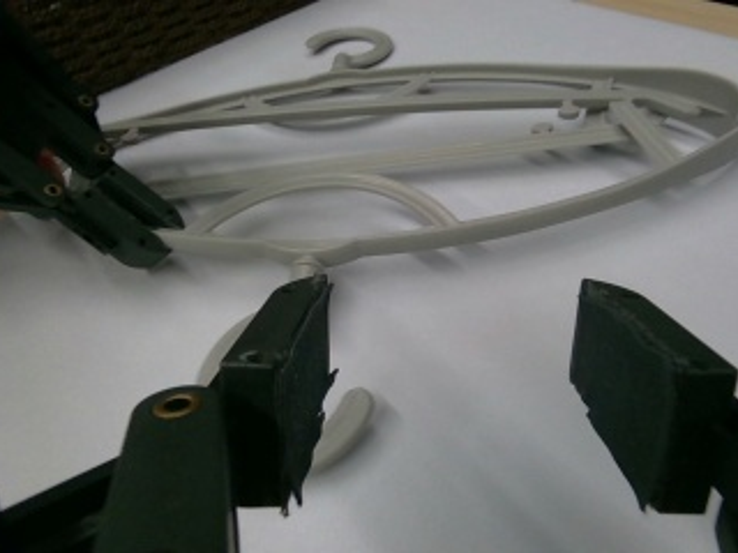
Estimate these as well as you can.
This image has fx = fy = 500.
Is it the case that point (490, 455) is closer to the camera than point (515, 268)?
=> yes
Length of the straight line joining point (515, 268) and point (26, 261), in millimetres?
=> approximately 244 mm
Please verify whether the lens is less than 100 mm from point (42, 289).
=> no
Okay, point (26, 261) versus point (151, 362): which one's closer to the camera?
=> point (151, 362)
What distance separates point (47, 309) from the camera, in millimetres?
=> approximately 241 mm
